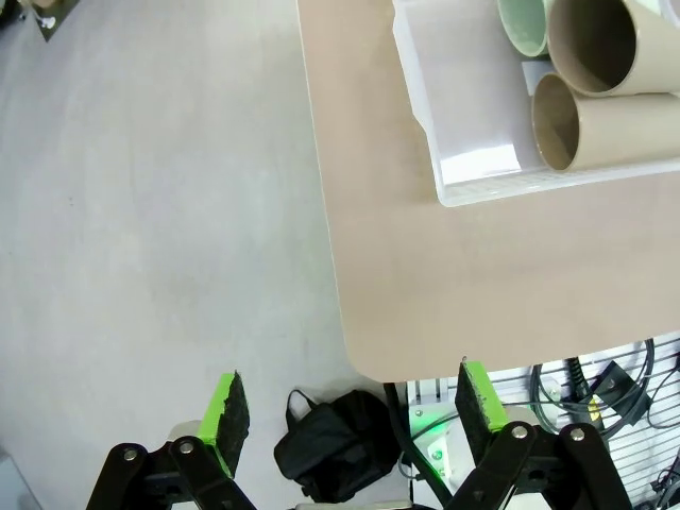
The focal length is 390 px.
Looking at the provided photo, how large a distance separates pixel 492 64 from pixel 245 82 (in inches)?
37.22

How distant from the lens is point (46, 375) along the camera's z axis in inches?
57.16

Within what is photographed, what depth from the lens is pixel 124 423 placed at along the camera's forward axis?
141.0 centimetres

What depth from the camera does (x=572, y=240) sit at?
0.333 metres

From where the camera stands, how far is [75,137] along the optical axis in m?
1.191

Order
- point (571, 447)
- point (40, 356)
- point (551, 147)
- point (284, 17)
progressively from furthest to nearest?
1. point (40, 356)
2. point (284, 17)
3. point (551, 147)
4. point (571, 447)

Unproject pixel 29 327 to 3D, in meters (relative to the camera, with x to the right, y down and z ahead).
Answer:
(-1.494, 0.323, 1.407)

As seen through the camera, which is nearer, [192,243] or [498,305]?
[498,305]

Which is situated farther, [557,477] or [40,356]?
[40,356]

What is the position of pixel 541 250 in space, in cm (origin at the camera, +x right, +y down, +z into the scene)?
(19.6, -1.0, 33.9)

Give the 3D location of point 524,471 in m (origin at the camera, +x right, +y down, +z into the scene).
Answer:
(0.048, 0.055, 0.081)

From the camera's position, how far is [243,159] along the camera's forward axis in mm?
1117

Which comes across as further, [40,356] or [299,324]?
[40,356]

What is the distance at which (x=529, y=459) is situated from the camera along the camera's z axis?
82 millimetres

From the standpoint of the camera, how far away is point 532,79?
1.004ft

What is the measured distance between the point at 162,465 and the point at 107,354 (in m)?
1.564

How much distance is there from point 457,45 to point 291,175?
2.738 feet

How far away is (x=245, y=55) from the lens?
3.463ft

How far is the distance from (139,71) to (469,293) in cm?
131.3

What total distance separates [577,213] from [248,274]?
1006 mm

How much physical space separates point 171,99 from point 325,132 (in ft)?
3.364

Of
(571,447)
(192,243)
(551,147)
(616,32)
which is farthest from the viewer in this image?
(192,243)

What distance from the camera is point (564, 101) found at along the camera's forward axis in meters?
0.278
